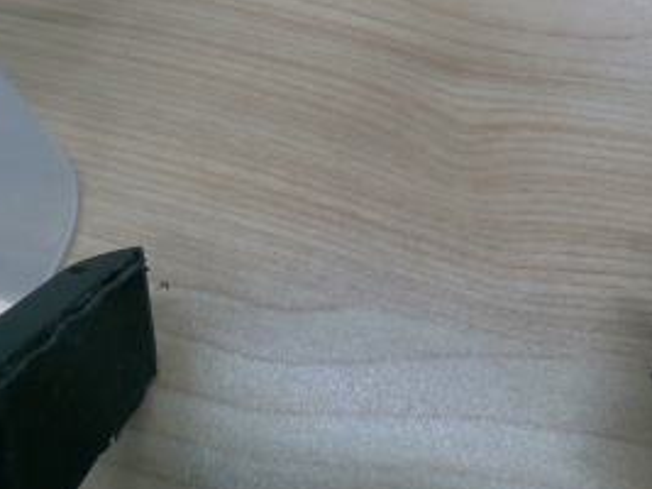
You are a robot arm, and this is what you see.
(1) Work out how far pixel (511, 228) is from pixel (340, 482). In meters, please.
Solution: 0.058
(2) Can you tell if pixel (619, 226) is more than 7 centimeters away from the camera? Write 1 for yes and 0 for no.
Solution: 1
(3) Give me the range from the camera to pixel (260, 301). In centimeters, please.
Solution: 10.3
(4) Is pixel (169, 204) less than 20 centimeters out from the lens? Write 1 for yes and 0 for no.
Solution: 1
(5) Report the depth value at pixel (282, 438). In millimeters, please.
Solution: 92
